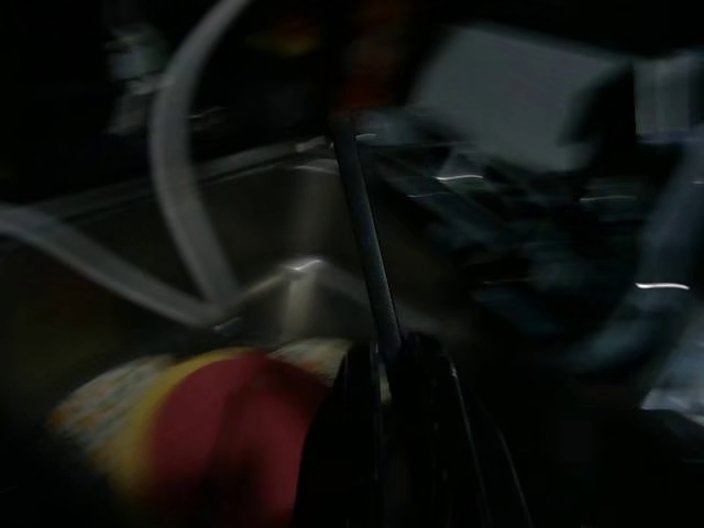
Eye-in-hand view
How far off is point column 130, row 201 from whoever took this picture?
45.2 centimetres.
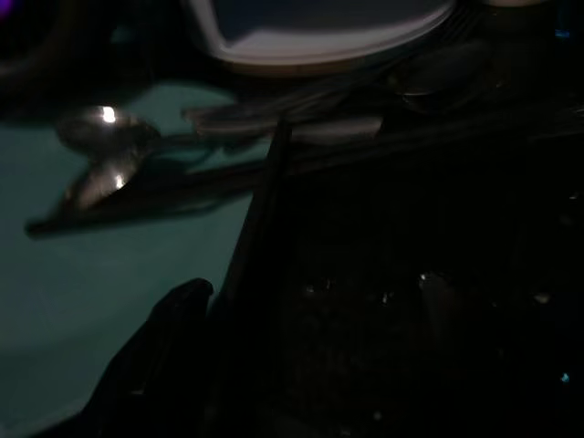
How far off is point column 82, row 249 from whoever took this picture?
14.2 centimetres.
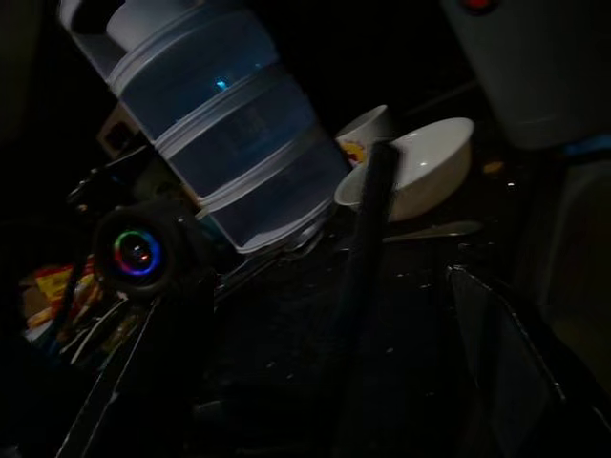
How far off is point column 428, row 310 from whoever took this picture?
27.2 centimetres.
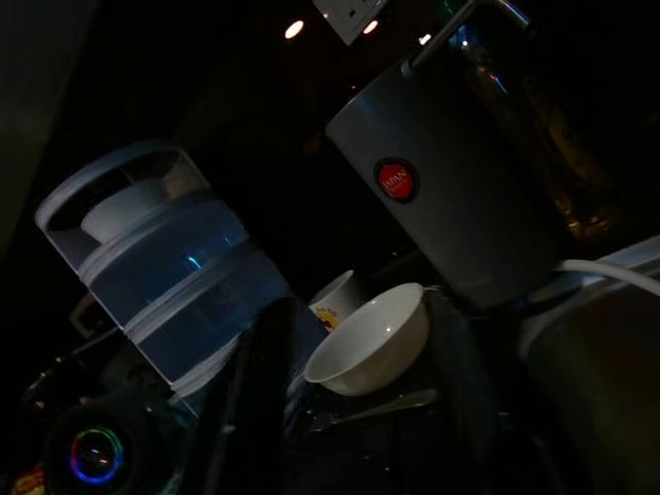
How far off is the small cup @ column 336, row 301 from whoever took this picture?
59.1 centimetres.
